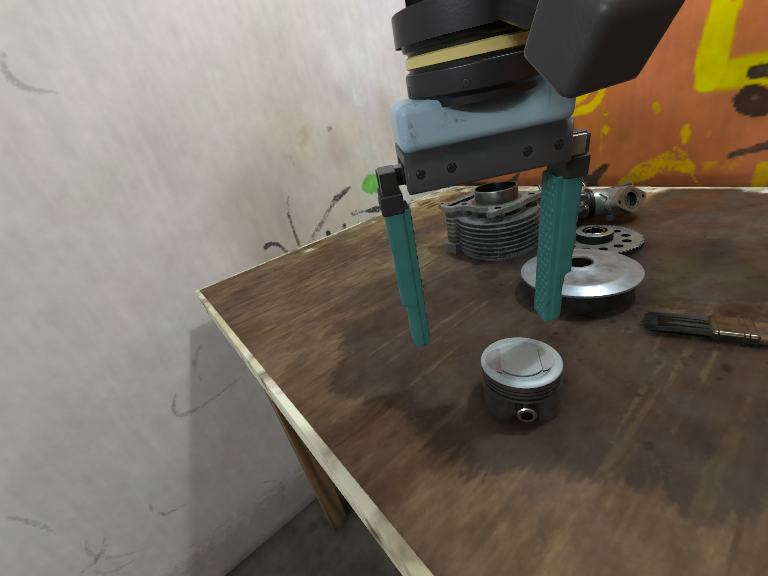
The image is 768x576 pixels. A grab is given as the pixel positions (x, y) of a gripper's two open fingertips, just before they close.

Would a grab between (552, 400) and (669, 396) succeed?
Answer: No

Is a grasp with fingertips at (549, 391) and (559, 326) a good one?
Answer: No

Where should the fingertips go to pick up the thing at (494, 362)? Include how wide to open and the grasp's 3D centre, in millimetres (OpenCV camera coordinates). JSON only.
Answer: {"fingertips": [[469, 386], [578, 393]], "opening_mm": 76, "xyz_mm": [103, 76, 252]}

